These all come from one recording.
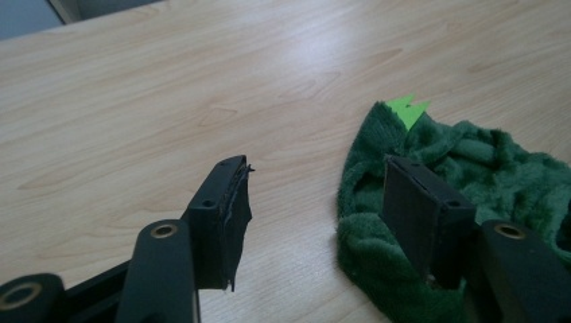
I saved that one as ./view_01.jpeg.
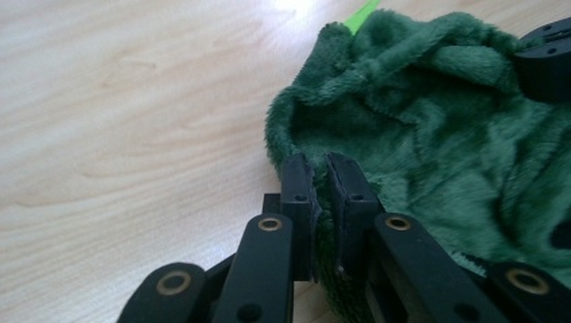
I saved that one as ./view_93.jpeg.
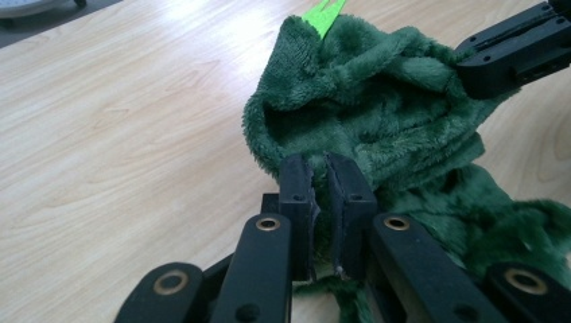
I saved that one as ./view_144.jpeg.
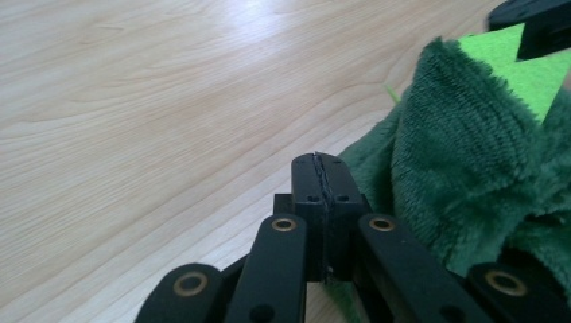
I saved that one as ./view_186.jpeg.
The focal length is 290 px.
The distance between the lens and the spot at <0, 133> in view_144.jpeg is 10 in.
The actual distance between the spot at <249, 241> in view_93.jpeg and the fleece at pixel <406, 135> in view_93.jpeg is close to 4 in.
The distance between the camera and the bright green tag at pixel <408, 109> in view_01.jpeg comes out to 8 in.
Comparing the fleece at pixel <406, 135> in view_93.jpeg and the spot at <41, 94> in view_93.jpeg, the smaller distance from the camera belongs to the fleece at pixel <406, 135> in view_93.jpeg.
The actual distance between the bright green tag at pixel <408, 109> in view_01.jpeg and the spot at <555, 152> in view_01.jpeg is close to 5 in.
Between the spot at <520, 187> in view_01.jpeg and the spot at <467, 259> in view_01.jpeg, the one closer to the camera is the spot at <467, 259> in view_01.jpeg.
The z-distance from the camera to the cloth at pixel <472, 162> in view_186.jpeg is 4 in.
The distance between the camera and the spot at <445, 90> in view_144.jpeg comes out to 6 in.
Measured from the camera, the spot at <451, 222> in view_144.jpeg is 6 in away.
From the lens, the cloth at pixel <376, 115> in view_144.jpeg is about 5 in away.
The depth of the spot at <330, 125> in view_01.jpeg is 9 in.
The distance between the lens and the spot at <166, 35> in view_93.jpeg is 7 in.
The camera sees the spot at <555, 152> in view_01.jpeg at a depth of 8 in.
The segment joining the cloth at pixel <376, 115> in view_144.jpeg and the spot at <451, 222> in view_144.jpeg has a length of 3 in.
